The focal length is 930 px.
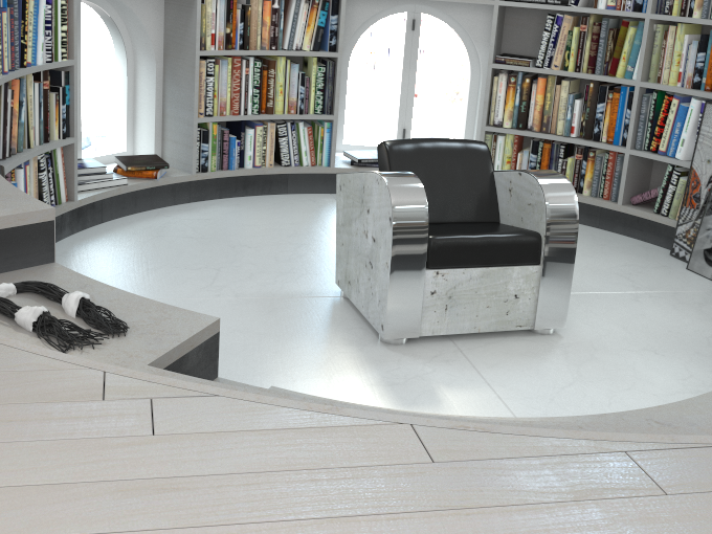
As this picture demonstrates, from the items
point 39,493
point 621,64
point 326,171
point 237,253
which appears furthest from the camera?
point 326,171

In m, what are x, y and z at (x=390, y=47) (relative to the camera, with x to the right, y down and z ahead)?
(1.15, -7.36, 30.78)

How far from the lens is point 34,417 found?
62.1 inches

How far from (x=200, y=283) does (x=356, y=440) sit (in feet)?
8.99

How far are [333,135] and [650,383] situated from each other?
2.87 m

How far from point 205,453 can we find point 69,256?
10.4 ft

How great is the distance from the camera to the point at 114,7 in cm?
529

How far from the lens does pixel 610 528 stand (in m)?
1.41

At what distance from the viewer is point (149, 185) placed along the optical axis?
17.2ft

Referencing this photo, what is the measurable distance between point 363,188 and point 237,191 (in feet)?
6.58

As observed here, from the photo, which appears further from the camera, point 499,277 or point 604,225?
point 604,225

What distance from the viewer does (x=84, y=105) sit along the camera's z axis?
2526 centimetres

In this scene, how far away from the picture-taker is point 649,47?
523cm

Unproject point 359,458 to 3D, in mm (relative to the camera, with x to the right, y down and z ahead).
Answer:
(5, 310, 1539)

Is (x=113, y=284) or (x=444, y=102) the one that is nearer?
(x=113, y=284)

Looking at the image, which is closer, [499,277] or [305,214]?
[499,277]

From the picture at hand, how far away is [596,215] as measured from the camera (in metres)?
5.61

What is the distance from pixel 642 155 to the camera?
5.33m

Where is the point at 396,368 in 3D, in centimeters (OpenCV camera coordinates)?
(15, 38, 353)

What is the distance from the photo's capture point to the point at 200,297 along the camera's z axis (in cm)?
405

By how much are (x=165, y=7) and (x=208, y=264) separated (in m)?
1.81

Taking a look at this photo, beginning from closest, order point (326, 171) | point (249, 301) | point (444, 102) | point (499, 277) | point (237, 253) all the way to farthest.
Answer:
1. point (499, 277)
2. point (249, 301)
3. point (237, 253)
4. point (326, 171)
5. point (444, 102)

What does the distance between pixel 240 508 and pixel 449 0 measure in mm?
4720
